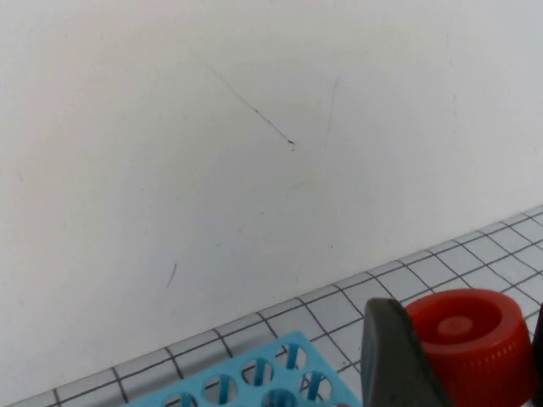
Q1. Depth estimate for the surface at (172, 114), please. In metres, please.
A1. 0.389

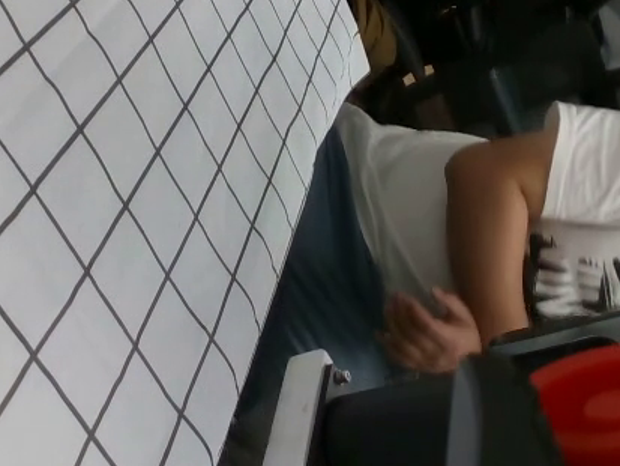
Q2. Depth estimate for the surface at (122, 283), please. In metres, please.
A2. 0.389

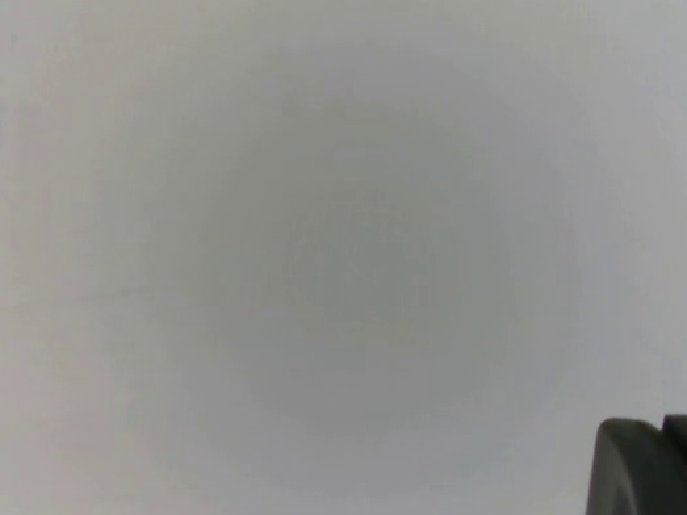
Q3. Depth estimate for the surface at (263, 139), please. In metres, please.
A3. 0.550

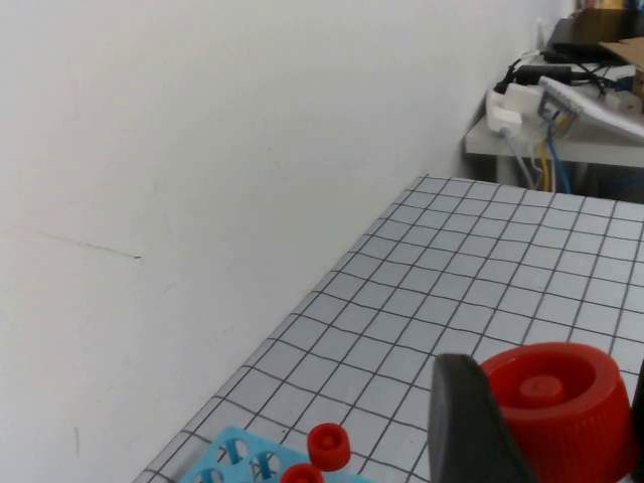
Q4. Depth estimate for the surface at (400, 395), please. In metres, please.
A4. 0.612

